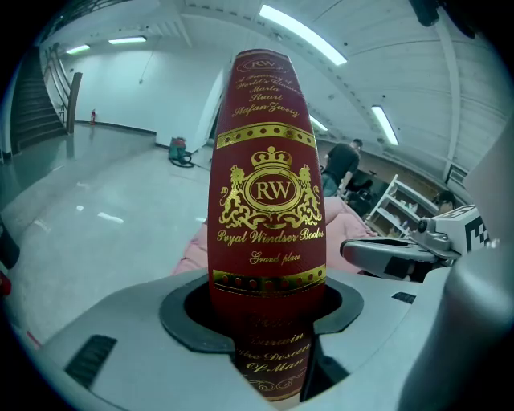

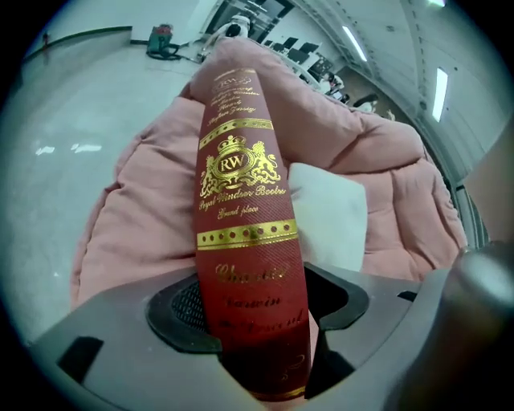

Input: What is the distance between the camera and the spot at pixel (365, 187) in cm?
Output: 27 centimetres
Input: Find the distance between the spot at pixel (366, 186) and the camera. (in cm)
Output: 27 centimetres
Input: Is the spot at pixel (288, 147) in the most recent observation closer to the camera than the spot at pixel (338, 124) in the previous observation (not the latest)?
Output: Yes
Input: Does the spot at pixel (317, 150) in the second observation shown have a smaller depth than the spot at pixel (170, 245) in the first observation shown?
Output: Yes
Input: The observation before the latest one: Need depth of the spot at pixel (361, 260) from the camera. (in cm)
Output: 10 centimetres
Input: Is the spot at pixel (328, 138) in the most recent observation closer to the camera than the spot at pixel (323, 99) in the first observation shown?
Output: Yes
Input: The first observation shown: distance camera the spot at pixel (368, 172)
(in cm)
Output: 291 centimetres
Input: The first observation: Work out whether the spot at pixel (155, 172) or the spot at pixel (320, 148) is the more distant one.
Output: The spot at pixel (320, 148)
